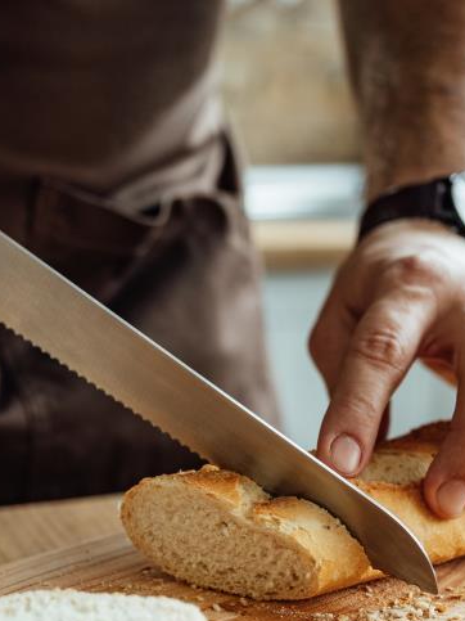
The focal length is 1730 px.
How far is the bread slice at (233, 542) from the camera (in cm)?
57.8
